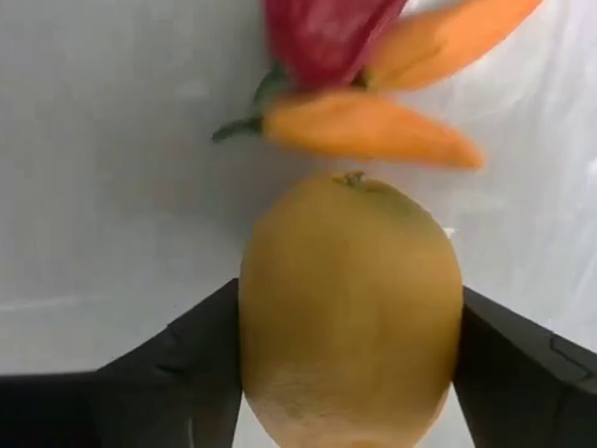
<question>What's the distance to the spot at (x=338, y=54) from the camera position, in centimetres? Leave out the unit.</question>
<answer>8</answer>
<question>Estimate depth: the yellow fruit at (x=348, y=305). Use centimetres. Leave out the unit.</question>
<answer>8</answer>
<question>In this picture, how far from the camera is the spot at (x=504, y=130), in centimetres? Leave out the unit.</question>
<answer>11</answer>
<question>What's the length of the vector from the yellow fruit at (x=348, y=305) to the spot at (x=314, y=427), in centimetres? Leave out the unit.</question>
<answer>3</answer>
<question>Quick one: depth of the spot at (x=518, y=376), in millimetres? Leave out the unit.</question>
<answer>68</answer>
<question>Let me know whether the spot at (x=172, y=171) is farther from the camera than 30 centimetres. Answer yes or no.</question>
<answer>No</answer>
